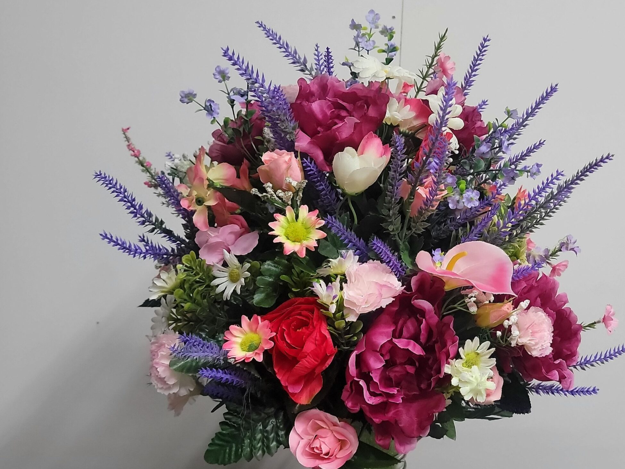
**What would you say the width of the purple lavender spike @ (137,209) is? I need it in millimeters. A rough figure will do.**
16 millimeters.

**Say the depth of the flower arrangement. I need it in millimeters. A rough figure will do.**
716 millimeters.

